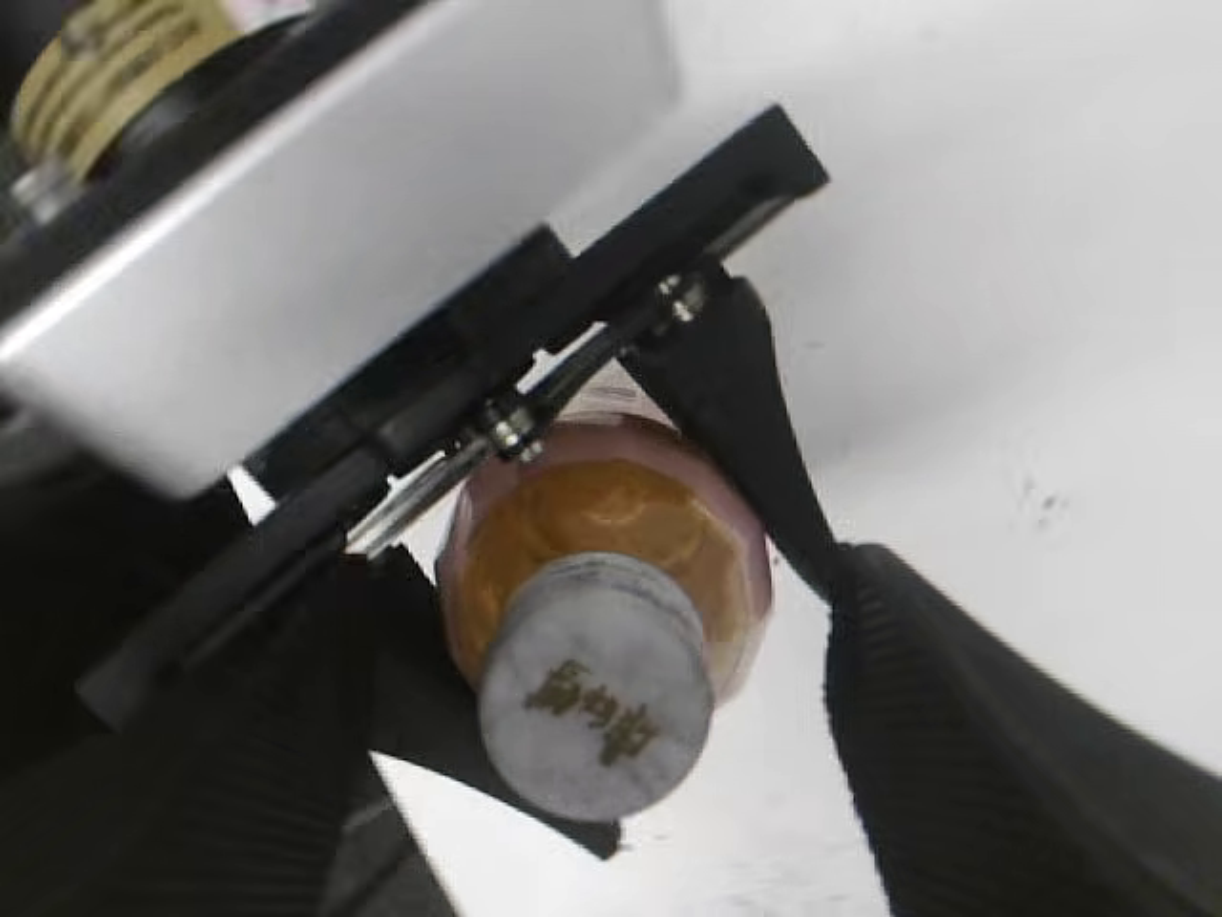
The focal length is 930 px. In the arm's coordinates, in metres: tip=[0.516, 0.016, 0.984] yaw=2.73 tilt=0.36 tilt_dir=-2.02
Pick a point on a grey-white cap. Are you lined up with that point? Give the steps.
Grey-white cap: at (596, 692)
Spot straight below the gripper: (606, 620)
Error right in the picture ≈ -0.001 m
Error up in the picture ≈ -0.007 m
Picture right, in the arm's axes = (cos(yaw), sin(yaw)) = (cos(2.73), sin(2.73)) = (-0.916, 0.400)
Picture up, in the arm's axes = (-sin(yaw), cos(yaw)) = (-0.400, -0.916)
Move = error right × picture right + error up × picture up = -0.001 × (-0.916, 0.400) + (-0.007) × (-0.400, -0.916) = (0.004, 0.006) m
New position = tip + move = (0.516, 0.016) + (0.004, 0.006) = (0.520, 0.022) m
Length of the move = √(0.004² + 0.006²) = 0.007 m
Lined up (within 0.02 m)? 0.007 < 0.02, so yes
